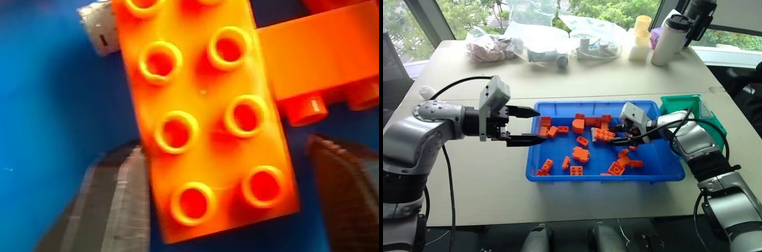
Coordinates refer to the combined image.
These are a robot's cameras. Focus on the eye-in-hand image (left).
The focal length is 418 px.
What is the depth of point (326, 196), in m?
0.090
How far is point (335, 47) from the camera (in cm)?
9.9
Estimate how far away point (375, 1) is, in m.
0.103
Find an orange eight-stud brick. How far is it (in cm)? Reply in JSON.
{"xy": [198, 96], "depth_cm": 9.3}
